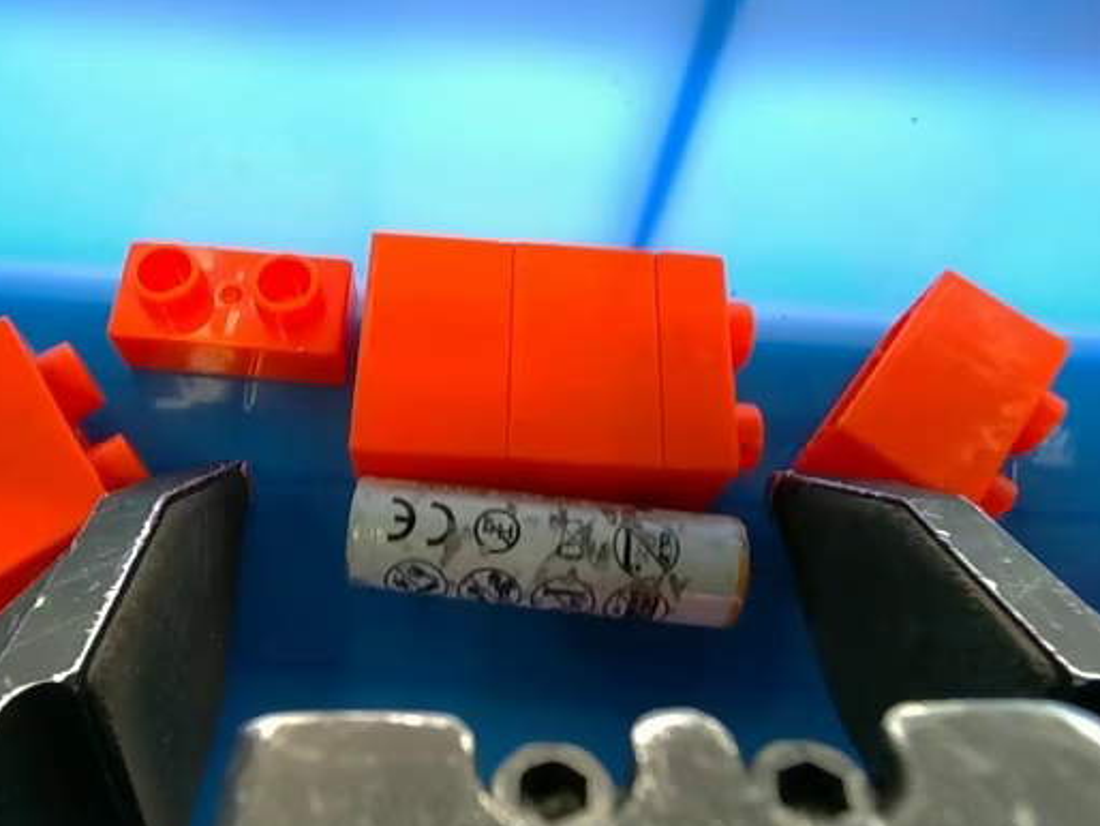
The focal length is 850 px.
To tow the small white battery located at 456,542 farther from the orange brick located at 195,311, which way should the robot drag it, left or right?

Right.

Would a hand coming straight in from the right edge of the frame pass the small white battery located at 456,542's horizontal position before reaching the orange brick located at 195,311's?

Yes.

If the items were listed from top to bottom as they appear in the image, would the small white battery located at 456,542 come before the orange brick located at 195,311?

No.

Viewed upside down, would the orange brick located at 195,311 look lower in the photo than the small white battery located at 456,542?

Yes.

